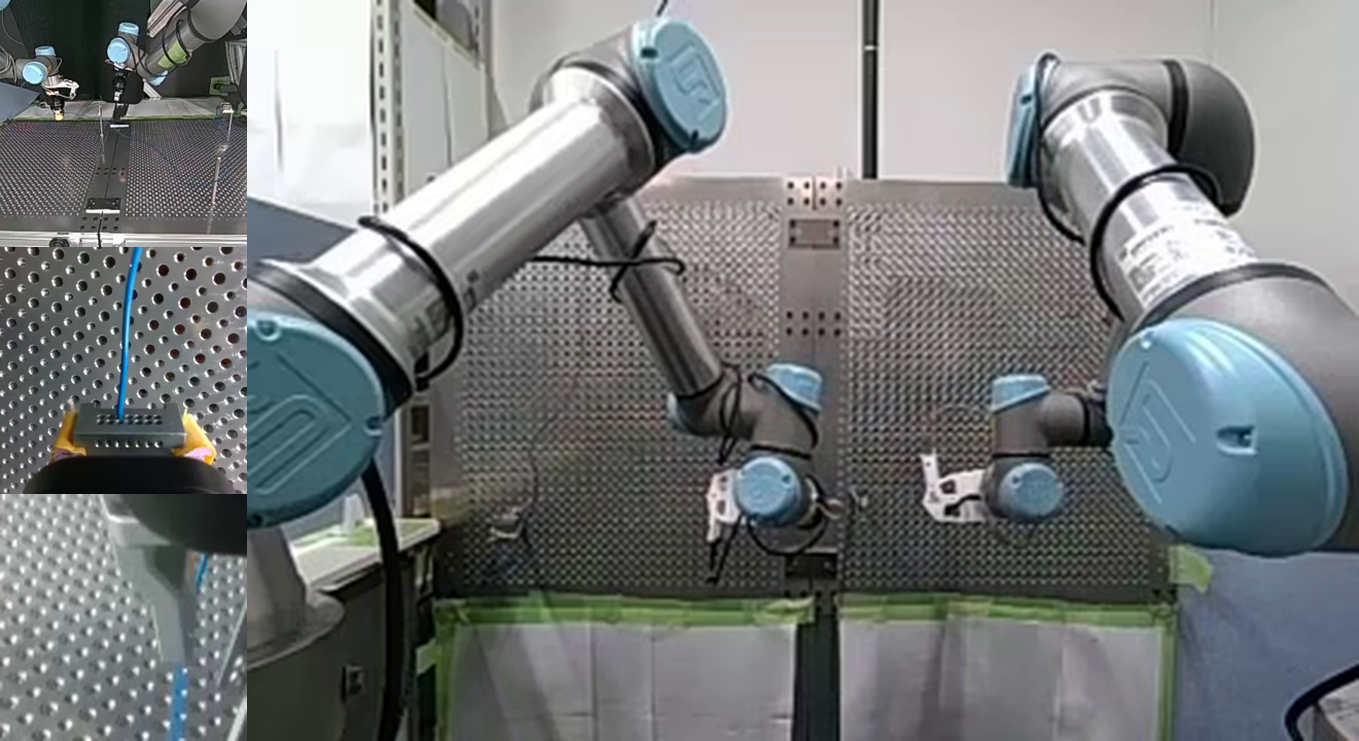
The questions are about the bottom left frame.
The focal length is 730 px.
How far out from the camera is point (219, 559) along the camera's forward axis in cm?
55.2

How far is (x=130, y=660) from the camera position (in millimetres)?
440

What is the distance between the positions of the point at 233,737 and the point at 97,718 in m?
0.124

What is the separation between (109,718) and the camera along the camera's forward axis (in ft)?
1.314

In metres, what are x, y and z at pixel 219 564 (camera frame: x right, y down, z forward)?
(0.071, -0.040, 0.548)

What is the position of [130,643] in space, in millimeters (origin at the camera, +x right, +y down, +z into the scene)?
(4, 16, 453)

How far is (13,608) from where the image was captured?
1.522 feet

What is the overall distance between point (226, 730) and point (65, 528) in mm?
216

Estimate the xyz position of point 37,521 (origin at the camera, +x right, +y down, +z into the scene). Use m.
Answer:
(-0.061, -0.070, 0.550)

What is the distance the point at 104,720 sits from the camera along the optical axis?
1.308ft

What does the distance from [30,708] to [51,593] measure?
10.6cm

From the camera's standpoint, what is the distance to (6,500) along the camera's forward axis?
56.8cm

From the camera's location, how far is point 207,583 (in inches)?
20.57

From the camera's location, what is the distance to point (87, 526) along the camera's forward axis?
0.557 m

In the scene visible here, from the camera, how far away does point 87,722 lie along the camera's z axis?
396 millimetres
